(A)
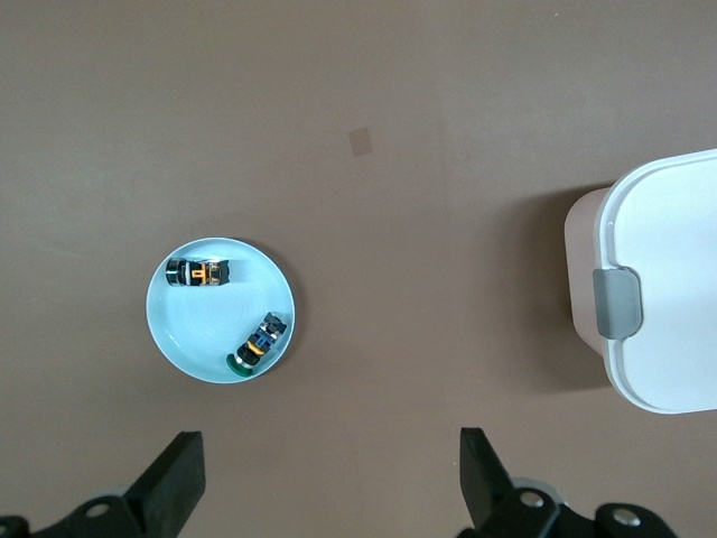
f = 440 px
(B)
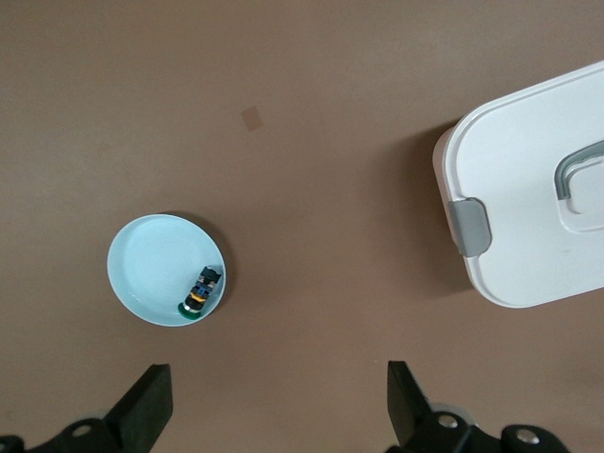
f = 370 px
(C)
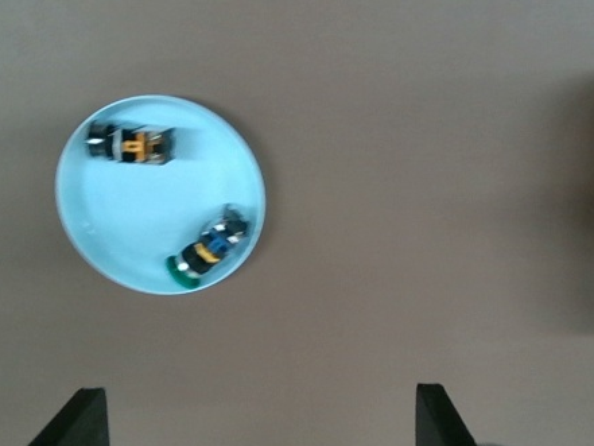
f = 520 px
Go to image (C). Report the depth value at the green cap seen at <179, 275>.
The image puts the green cap seen at <179, 275> at a depth of 46.9 centimetres.
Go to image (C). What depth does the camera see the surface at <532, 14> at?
The surface at <532, 14> has a depth from the camera of 42.0 centimetres.
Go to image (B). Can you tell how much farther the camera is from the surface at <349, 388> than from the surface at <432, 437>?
Measured from the camera, the surface at <349, 388> sits behind the surface at <432, 437> by 52.8 centimetres.
